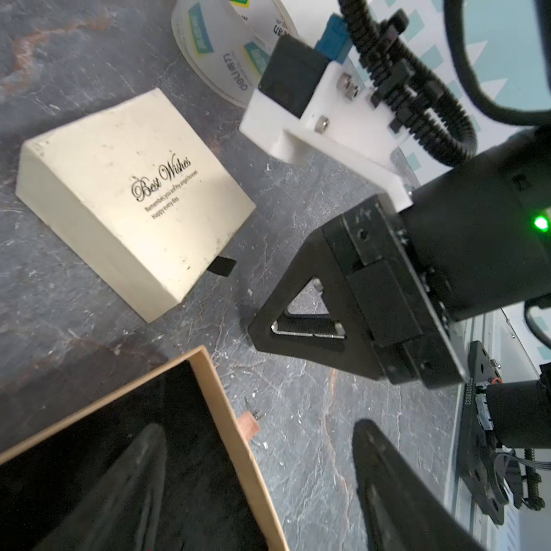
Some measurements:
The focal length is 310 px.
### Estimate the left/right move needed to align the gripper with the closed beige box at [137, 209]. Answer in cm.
Left: 5.1 cm.

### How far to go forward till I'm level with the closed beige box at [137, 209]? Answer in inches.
2.5 in.

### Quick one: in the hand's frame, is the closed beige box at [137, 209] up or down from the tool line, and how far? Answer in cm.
Up: 5.0 cm.

